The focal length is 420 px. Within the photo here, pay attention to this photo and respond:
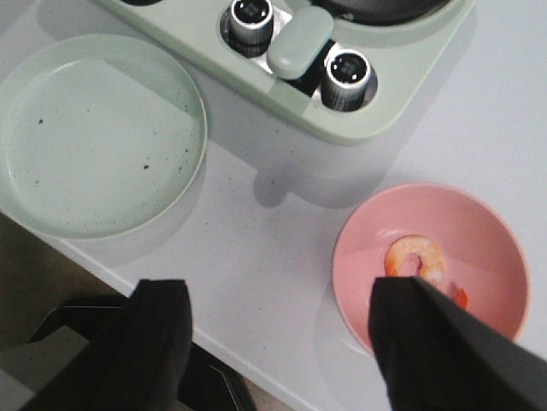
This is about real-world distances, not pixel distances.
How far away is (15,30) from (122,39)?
114 mm

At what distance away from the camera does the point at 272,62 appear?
0.28 meters

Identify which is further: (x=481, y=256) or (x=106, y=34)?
(x=106, y=34)

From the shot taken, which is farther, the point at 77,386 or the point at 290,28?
the point at 290,28

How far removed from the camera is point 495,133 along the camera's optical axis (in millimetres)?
380

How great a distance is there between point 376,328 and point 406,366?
0.068ft

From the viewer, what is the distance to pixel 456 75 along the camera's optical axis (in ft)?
1.29

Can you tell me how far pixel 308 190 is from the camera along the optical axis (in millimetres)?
363

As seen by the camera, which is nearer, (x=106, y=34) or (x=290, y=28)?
(x=290, y=28)

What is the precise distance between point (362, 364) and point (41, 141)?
32.4 cm

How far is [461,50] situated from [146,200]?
1.054 feet

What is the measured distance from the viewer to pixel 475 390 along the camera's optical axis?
7.4 cm

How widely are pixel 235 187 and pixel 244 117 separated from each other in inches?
2.58

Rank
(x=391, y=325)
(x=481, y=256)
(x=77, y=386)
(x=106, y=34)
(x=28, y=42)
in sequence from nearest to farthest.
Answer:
(x=77, y=386)
(x=391, y=325)
(x=481, y=256)
(x=106, y=34)
(x=28, y=42)

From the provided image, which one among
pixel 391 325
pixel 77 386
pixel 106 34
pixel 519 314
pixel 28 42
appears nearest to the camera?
pixel 77 386

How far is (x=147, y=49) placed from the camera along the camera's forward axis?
373 millimetres

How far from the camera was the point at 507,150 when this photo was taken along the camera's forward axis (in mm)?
376

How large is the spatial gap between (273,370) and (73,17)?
14.41 inches

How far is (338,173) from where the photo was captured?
0.37m

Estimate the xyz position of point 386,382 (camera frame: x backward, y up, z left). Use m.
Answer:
(-0.100, -0.044, -0.027)

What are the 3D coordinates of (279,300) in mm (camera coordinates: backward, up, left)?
(-341, -84, -7)

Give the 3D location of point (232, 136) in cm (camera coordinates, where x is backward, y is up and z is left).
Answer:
(-37.3, 5.2, 3.4)

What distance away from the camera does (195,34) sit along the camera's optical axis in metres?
0.33
